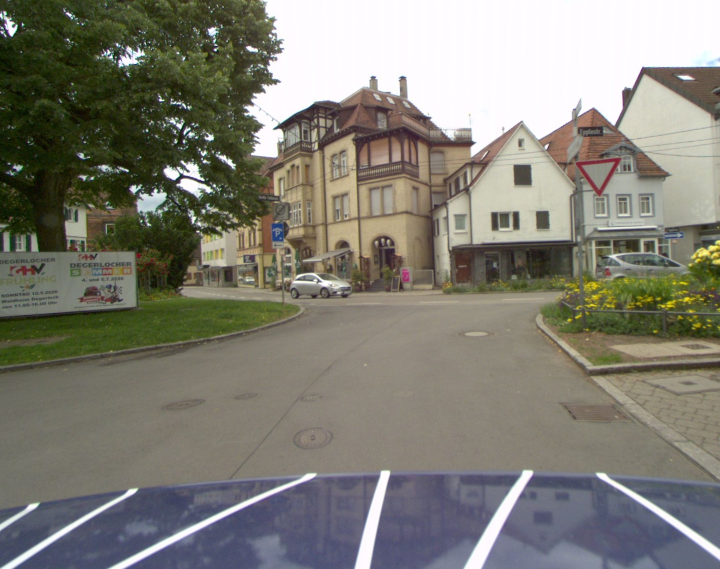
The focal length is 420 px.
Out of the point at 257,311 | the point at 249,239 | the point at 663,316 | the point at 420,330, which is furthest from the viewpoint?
the point at 249,239

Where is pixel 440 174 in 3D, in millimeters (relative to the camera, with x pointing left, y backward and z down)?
(-6235, -31221, -8366)

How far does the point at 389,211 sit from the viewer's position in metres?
28.7

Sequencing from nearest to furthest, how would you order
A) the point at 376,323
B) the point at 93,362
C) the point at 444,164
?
1. the point at 93,362
2. the point at 376,323
3. the point at 444,164

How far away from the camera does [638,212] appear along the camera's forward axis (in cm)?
2554

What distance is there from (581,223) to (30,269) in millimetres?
27250

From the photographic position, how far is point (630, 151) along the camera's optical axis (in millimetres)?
25425

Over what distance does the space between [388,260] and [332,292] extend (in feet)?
29.9

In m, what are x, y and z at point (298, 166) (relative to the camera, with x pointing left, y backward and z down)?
(4.93, -34.54, -9.70)

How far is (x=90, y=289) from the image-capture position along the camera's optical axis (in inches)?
516

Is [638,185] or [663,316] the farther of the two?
[638,185]

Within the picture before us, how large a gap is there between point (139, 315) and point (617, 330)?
41.0 feet

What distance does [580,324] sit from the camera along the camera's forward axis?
727 cm

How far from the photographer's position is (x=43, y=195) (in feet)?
42.9

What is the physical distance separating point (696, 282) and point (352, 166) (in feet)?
77.3

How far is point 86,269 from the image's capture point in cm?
1300

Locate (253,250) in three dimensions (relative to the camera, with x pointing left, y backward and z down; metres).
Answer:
(12.30, -50.46, -4.04)

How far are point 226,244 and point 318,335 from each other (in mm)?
57149

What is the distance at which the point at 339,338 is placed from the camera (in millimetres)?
9373

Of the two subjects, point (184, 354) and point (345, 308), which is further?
point (345, 308)

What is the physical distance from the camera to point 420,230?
1167 inches

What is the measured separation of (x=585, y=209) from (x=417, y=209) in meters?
10.9
